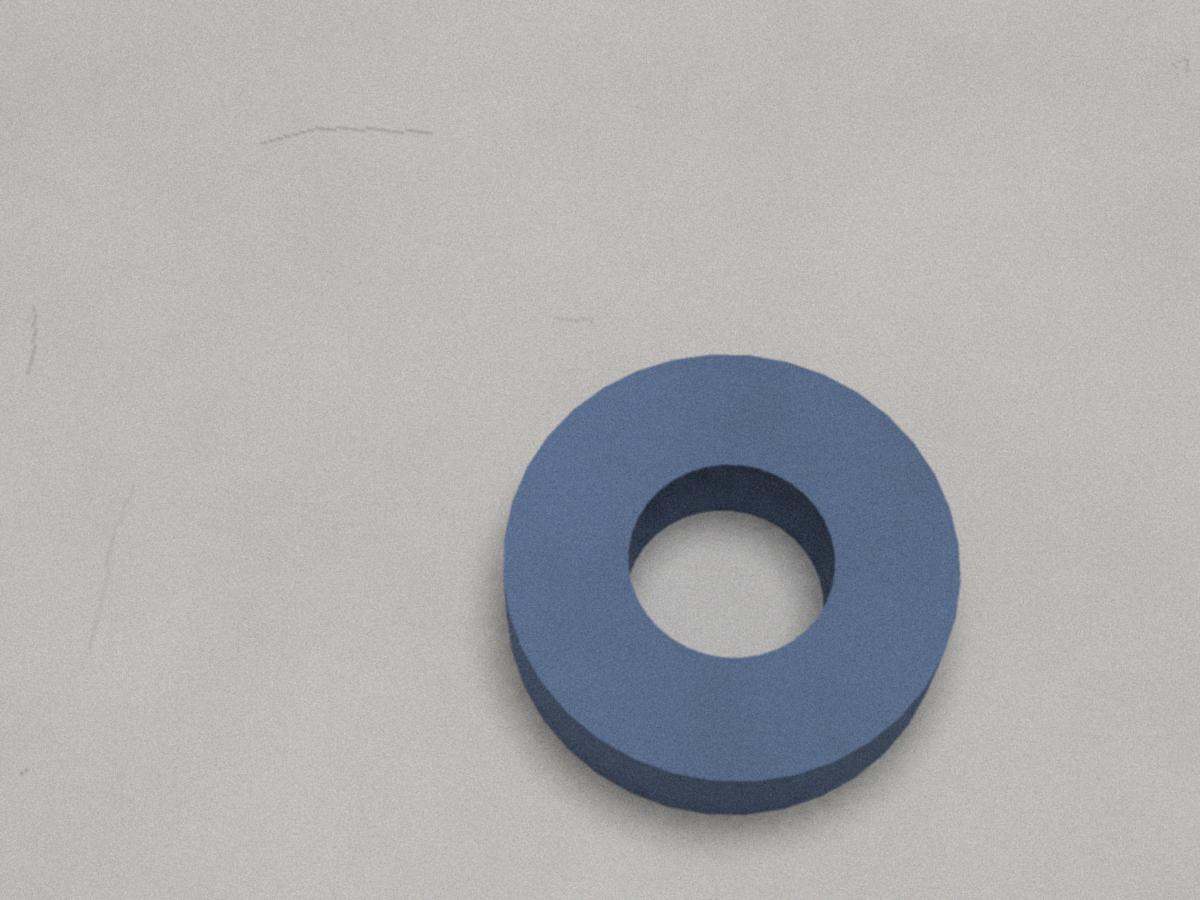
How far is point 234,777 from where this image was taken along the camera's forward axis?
0.362 metres

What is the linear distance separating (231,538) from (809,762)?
0.337ft

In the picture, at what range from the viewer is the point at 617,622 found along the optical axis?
353 millimetres

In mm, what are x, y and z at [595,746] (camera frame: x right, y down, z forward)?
(-1, 45, 351)

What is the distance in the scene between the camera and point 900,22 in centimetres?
42.1

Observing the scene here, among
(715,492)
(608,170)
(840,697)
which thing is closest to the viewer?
(840,697)

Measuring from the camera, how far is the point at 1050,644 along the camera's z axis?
0.373 metres

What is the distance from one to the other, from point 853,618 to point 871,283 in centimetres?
7.1

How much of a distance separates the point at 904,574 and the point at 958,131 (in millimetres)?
95

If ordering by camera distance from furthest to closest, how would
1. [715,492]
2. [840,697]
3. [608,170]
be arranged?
[608,170] > [715,492] > [840,697]

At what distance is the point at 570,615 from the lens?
1.160 ft

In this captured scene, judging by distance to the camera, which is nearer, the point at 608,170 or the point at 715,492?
the point at 715,492

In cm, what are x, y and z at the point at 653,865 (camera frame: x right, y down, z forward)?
(0.8, 6.4, 35.7)

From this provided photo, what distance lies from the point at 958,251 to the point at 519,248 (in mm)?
76

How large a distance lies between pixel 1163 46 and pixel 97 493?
20.5 centimetres

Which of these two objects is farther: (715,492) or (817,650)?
(715,492)

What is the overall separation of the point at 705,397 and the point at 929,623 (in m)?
0.051

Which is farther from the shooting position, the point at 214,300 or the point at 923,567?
the point at 214,300

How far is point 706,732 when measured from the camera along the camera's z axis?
1.136 feet

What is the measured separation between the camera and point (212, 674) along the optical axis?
1.211 feet

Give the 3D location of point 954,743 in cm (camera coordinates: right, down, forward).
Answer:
(5.6, 4.6, 36.6)

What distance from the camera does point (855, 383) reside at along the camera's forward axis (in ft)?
1.283

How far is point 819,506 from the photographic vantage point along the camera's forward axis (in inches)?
14.23
